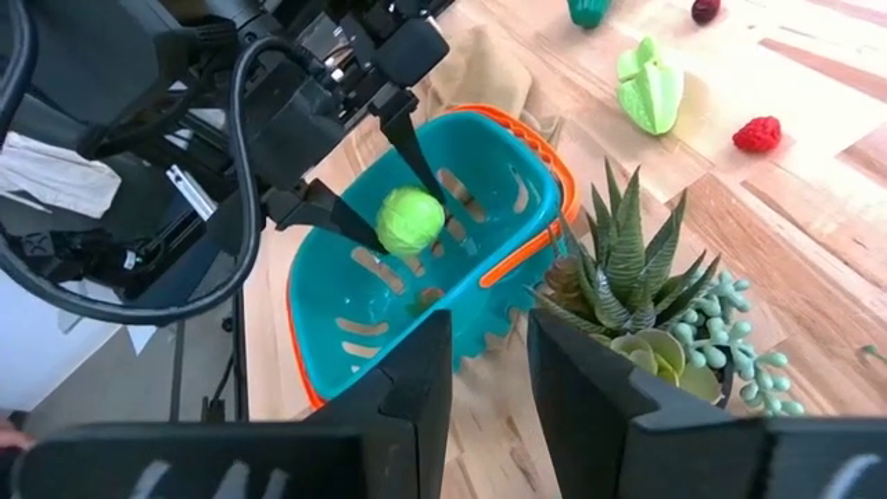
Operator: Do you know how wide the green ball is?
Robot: around 4.0cm
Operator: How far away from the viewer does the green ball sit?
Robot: around 29.4cm
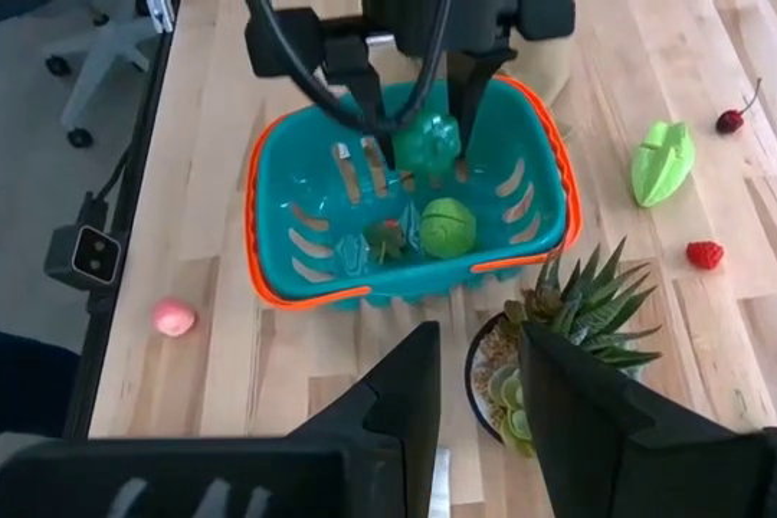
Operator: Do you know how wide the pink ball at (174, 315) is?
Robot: around 3.2cm
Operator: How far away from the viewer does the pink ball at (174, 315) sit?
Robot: around 38.5cm
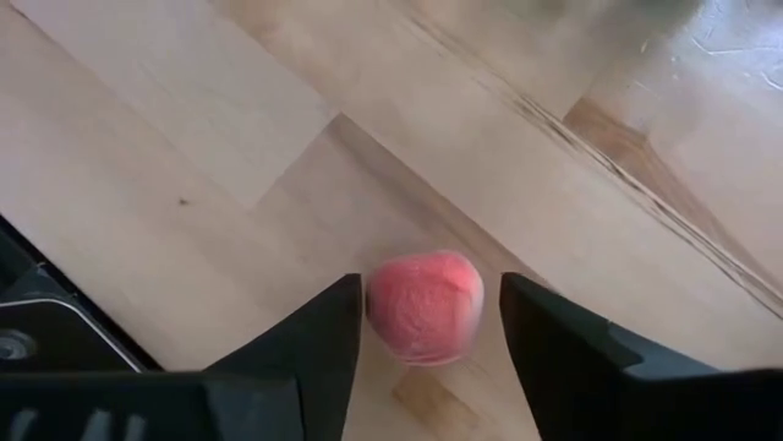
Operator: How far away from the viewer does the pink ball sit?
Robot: around 9.2cm
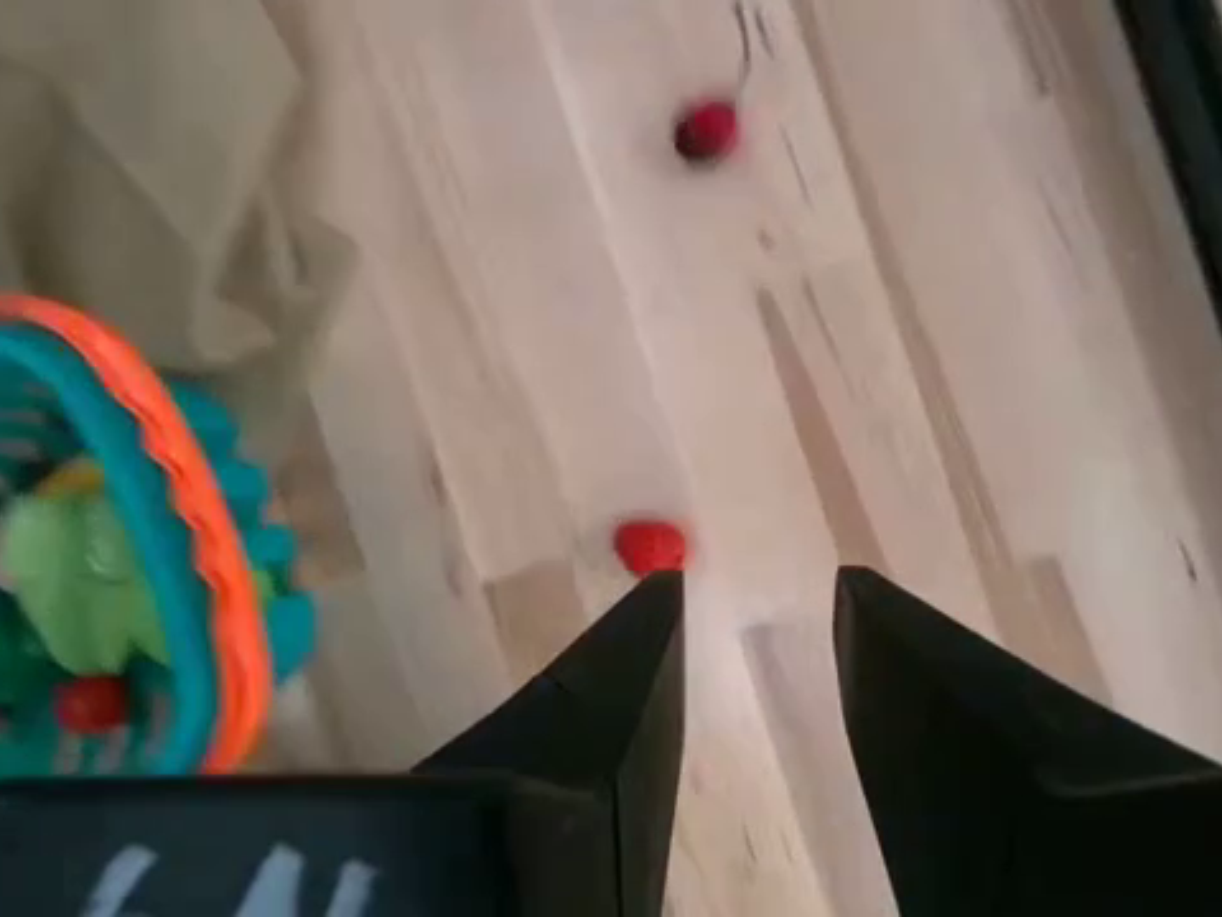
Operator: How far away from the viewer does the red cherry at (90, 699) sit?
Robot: around 32.0cm
